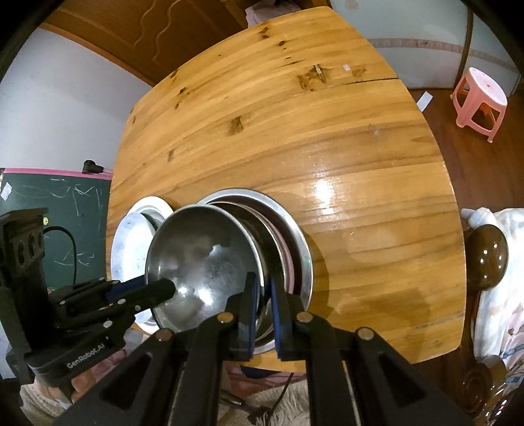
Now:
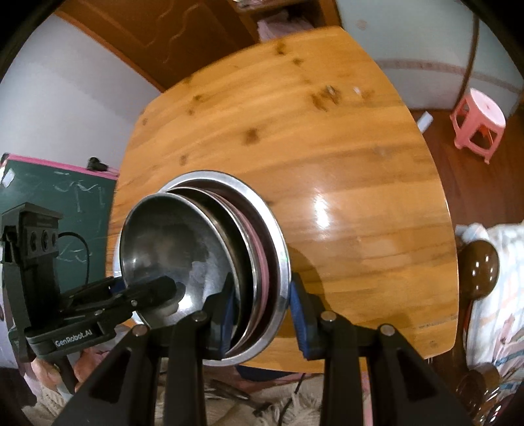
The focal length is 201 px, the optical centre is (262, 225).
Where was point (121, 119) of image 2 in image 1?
[114, 119]
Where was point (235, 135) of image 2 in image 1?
[221, 125]
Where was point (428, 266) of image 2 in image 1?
[433, 258]
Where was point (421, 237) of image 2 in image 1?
[425, 225]
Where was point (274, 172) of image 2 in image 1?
[261, 161]
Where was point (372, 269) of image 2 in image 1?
[371, 262]
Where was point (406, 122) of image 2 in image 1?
[403, 99]
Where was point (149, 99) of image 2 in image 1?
[139, 97]
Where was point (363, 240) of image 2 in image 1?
[360, 230]
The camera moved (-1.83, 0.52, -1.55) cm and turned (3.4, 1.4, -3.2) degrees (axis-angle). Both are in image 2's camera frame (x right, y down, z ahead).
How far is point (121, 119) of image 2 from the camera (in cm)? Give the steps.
Match in image 1: (114, 119)
Lens distortion: too large to triangulate
Depth ≈ 91.4 cm
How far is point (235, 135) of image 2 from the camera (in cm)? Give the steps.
Match in image 1: (221, 125)
Lens distortion: too large to triangulate
Depth ≈ 28.9 cm
